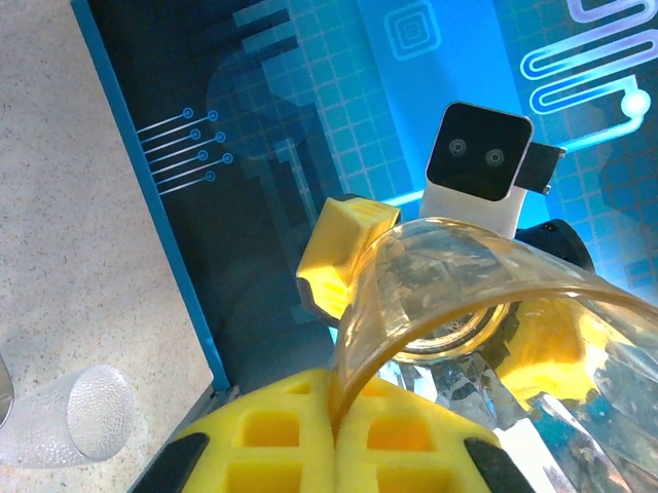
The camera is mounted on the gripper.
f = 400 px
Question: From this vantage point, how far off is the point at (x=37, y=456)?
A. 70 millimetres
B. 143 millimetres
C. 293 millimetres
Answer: C

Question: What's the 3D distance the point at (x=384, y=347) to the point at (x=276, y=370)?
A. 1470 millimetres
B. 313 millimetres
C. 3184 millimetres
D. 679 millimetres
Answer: D

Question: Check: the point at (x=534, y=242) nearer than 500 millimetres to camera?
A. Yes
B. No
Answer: A

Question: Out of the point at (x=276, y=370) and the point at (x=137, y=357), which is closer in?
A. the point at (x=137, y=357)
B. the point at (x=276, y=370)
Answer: A

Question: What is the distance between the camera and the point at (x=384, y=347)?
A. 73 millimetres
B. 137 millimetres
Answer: A

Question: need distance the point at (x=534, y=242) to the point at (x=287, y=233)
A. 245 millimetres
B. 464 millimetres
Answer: B

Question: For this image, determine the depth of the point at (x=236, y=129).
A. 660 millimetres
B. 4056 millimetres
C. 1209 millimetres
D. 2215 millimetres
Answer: A

